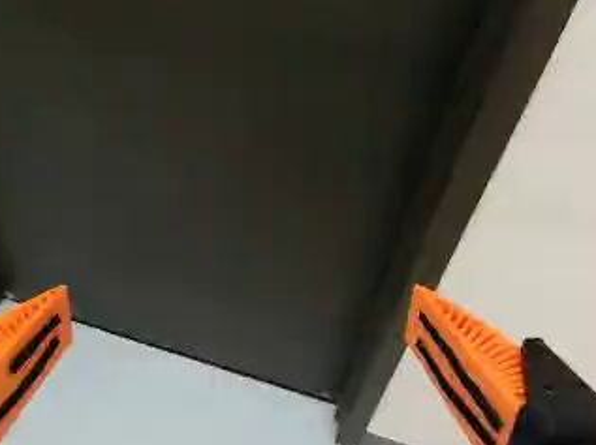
Find the depth of point (365, 42).
A) 48.5 centimetres
B) 22.7 centimetres
C) 5.0 centimetres
D) 10.7 centimetres
=> A
Please report the distance between the lens and point (369, 98).
A) 52.7 centimetres
B) 19.9 centimetres
C) 12.2 centimetres
D) 32.4 centimetres
=> A
Is it point (399, 444) or point (47, 51) that's closer to the camera?
A) point (399, 444)
B) point (47, 51)
=> B
Which sits further from the lens, point (397, 12) or point (241, 164)?
A) point (241, 164)
B) point (397, 12)
=> A
Say the depth of point (472, 308).
A) 65.4 centimetres
B) 25.3 centimetres
C) 15.8 centimetres
D) 40.7 centimetres
=> A
How far is it from point (47, 51) over to point (472, 308)?
A) 135.2 centimetres
B) 68.0 centimetres
=> B
